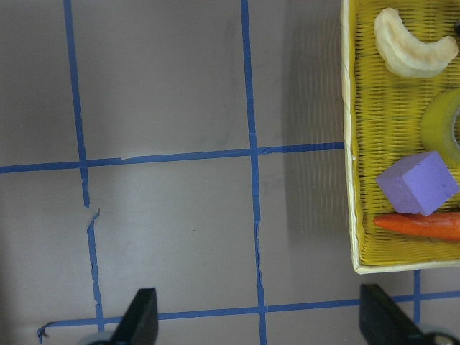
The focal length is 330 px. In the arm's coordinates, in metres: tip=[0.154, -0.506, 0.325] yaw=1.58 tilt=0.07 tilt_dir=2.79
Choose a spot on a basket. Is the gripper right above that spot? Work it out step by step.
Basket: pixel (385, 104)
Spot straight below the gripper: (236, 205)
Error right in the image: about 0.211 m
Error up in the image: about 0.139 m
Image right, in the arm's axes = (cos(yaw), sin(yaw)) = (cos(1.58), sin(1.58)) = (-0.009, 1.000)
Image up, in the arm's axes = (-sin(yaw), cos(yaw)) = (-1.000, -0.009)
Move = error right * image right + error up * image up = 0.211 * (-0.009, 1.000) + 0.139 * (-1.000, -0.009) = (-0.141, 0.210) m
Goal = tip + move = (0.154, -0.506) + (-0.141, 0.210) = (0.013, -0.296) m
Length of the move = sqrt((-0.141)^2 + 0.210^2) = 0.253 m
Lined up (within 0.02 m)? 0.253 >= 0.02, so no
